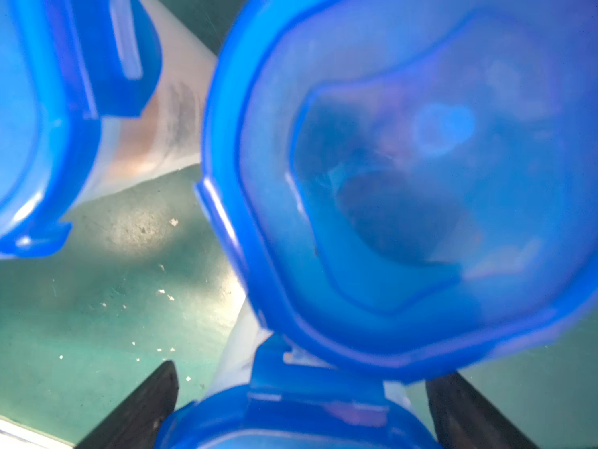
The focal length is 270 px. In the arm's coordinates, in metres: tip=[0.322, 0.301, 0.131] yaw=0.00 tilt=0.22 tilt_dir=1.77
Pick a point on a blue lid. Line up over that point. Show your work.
Blue lid: at (21, 71)
Spot straight below the gripper: (304, 253)
Offset right in the picture ~ -0.054 m
Offset up in the picture ~ 0.087 m
Picture right, in the arm's axes = (cos(yaw), sin(yaw)) = (cos(0.00), sin(0.00)) = (1.000, 0.000)
Picture up, in the arm's axes = (-sin(yaw), cos(yaw)) = (0.000, 1.000)
Move = offset right * picture right + offset up * picture up = -0.054 * (1.000, 0.000) + 0.087 * (0.000, 1.000) = (-0.054, 0.087) m
Goal = tip + move = (0.322, 0.301) + (-0.054, 0.087) = (0.268, 0.388) m
Length of the move = sqrt((-0.054)**2 + 0.087**2) = 0.102 m
Already lined up (within 0.02 m)? 0.102 >= 0.02, so no
